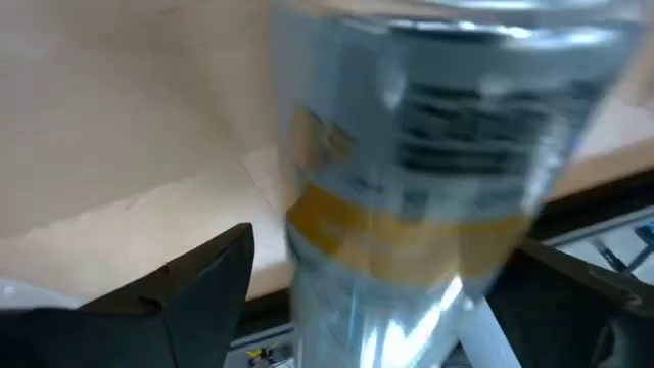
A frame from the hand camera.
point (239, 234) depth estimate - 9.5 centimeters
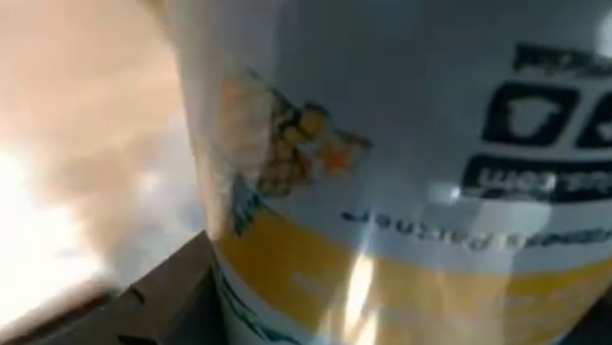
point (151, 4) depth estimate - 28.1 centimeters
